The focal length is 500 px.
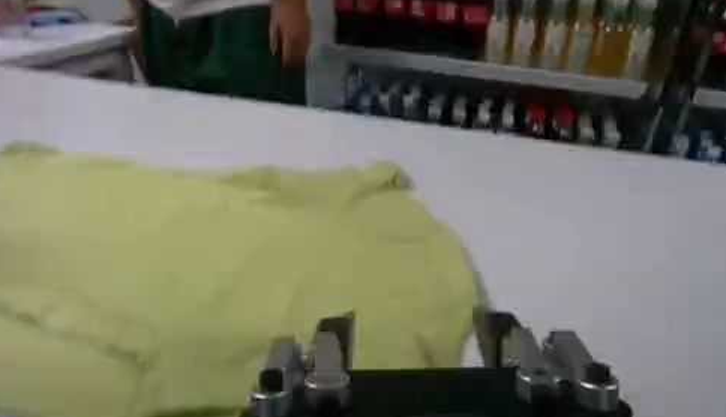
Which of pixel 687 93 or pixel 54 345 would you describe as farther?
pixel 687 93

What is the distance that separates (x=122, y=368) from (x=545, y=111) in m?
1.311

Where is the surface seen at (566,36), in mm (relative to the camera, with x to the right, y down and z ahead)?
(528, -445, 1254)

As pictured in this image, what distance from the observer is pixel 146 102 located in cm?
74.7

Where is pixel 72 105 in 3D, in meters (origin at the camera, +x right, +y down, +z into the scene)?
(-0.402, -0.142, 0.727)

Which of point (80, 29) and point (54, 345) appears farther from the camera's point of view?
point (80, 29)

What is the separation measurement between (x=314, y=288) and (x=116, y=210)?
0.222m

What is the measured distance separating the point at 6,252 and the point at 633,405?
476 mm

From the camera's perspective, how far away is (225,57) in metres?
1.165

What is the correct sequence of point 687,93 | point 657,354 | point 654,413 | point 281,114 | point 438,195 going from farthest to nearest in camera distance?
1. point 687,93
2. point 281,114
3. point 438,195
4. point 657,354
5. point 654,413

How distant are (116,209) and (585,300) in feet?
1.393

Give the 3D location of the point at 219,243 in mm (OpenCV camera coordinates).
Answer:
(-121, 30, 435)

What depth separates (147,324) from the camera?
1.141 ft

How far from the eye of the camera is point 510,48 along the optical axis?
1.308m

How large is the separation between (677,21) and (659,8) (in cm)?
9.9

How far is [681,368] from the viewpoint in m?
0.315

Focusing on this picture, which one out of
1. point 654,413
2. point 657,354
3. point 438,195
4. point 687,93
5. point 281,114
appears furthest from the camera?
point 687,93

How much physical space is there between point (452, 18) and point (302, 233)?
3.437 ft

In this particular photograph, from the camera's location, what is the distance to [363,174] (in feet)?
1.795

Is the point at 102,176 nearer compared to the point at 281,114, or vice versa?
the point at 102,176

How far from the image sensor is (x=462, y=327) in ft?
1.136

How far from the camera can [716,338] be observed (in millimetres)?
340

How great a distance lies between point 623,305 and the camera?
37.1 cm
